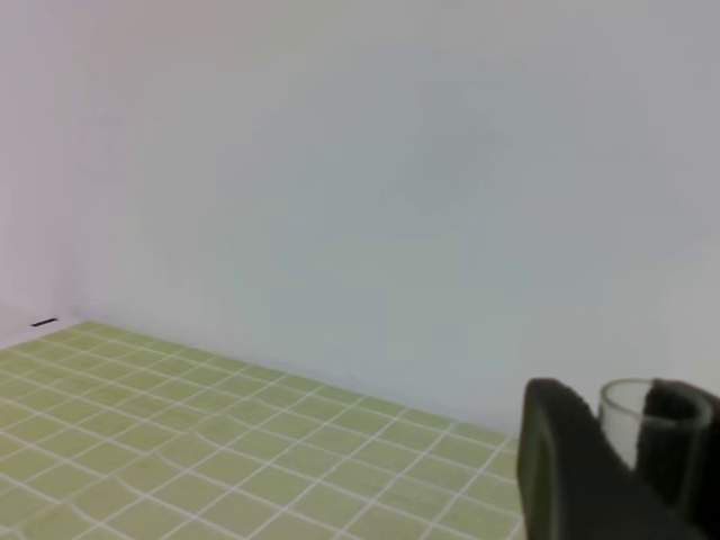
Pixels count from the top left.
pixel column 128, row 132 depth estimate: 30 in
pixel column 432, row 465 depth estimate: 21 in
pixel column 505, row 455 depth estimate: 22 in
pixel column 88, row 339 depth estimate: 32 in
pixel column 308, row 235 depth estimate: 26 in
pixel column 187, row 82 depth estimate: 27 in
